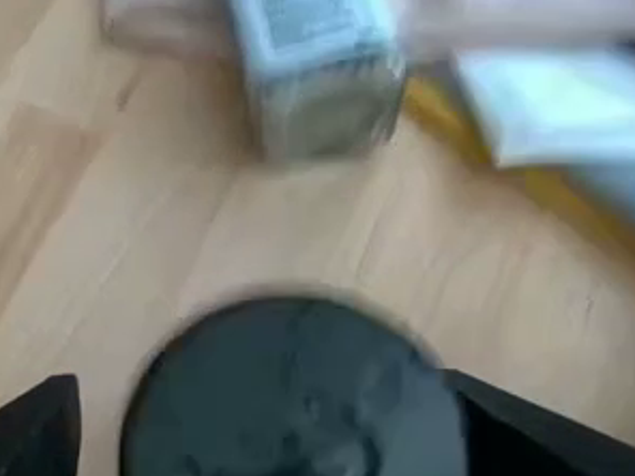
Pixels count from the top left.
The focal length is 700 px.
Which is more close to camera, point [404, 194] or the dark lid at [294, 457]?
The dark lid at [294, 457]
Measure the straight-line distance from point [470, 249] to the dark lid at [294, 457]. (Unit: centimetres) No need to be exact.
16 centimetres
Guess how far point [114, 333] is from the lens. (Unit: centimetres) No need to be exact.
20 centimetres
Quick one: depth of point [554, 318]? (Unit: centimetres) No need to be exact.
22 centimetres
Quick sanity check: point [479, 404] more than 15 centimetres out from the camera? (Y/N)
N
